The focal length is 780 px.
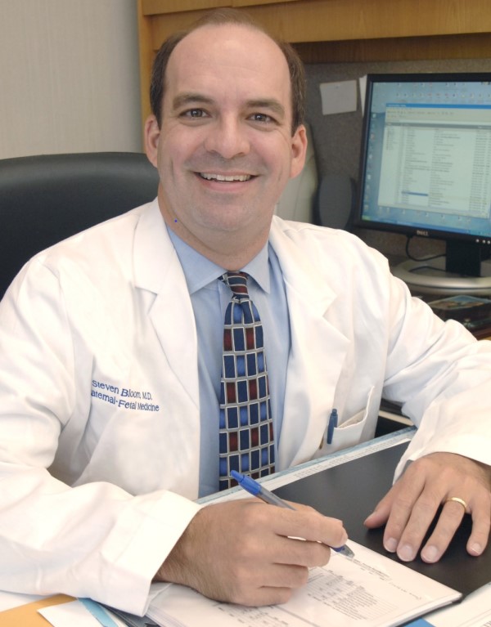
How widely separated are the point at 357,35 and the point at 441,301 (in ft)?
1.90

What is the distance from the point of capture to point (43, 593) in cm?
72

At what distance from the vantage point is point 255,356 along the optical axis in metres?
1.04

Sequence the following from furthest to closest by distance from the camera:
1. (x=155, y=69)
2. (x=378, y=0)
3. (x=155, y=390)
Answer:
(x=378, y=0), (x=155, y=69), (x=155, y=390)

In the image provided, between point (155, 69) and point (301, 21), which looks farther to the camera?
point (301, 21)

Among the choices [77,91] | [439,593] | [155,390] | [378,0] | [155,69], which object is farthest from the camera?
[77,91]

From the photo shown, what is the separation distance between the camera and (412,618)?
660 mm

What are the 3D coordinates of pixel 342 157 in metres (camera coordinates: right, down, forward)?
(0.25, -0.41, 2.02)

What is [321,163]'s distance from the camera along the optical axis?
2074 mm

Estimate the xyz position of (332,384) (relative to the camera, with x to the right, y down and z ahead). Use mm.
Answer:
(126, 103, 1129)

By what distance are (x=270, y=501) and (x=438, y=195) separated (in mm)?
1082

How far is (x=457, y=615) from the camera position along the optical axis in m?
0.67

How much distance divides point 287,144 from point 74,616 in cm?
72

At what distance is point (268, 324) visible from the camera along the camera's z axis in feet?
3.63

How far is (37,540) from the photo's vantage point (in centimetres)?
74

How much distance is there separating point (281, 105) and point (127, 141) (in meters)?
1.23

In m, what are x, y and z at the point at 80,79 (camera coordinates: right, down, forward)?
(-0.45, -0.64, 2.13)

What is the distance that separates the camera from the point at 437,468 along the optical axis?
897 mm

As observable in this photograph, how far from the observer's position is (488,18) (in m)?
1.39

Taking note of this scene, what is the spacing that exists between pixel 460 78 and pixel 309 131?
1.79 feet

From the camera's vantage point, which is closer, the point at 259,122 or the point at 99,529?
the point at 99,529

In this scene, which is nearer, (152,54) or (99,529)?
(99,529)

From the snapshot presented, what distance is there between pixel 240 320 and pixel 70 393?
0.80 ft
